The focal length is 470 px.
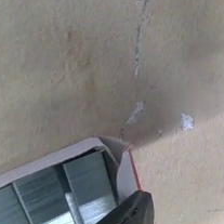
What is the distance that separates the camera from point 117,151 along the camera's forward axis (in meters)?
0.159

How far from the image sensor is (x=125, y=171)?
0.161 m

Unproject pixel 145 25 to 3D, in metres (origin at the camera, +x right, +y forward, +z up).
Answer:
(0.011, 0.151, 0.028)

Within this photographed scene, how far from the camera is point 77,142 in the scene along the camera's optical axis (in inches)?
6.21

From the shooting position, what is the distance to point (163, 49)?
0.156 meters

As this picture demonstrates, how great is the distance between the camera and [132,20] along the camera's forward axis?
14.9 cm

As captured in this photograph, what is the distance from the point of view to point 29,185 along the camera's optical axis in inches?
5.87

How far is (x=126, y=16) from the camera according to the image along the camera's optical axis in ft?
0.484

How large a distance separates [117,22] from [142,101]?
0.029 meters

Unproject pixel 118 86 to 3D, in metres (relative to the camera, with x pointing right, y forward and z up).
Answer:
(0.003, 0.156, 0.008)

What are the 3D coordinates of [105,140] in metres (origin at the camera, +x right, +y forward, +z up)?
(-0.001, 0.159, -0.009)

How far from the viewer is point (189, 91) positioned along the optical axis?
0.167 metres

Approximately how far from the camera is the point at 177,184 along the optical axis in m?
0.180
